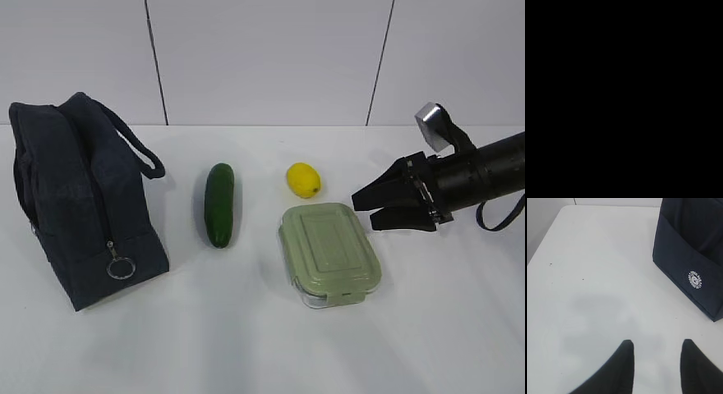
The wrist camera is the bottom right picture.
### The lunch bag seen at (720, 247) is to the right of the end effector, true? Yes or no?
yes

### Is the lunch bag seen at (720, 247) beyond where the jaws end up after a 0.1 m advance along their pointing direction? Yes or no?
yes

